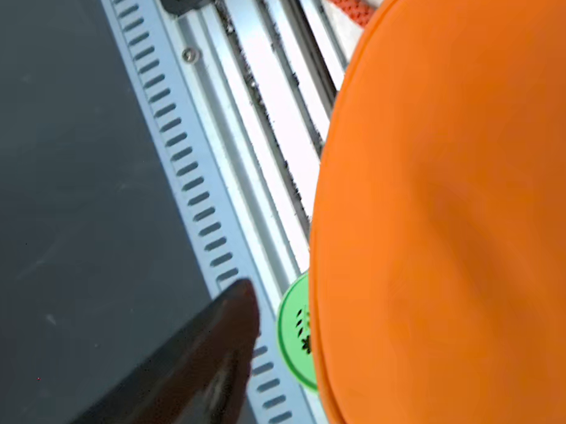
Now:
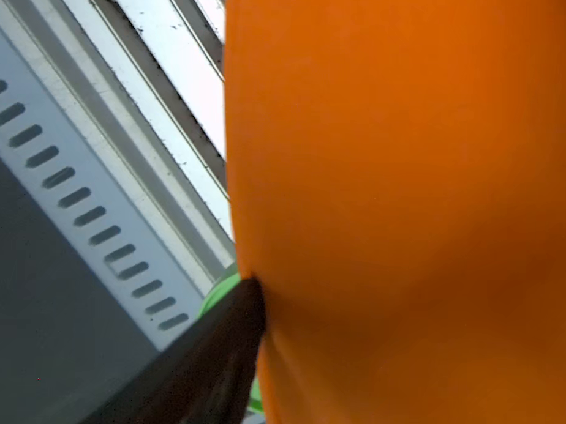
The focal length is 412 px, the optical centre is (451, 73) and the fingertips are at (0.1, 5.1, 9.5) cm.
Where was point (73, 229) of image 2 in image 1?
[203, 252]
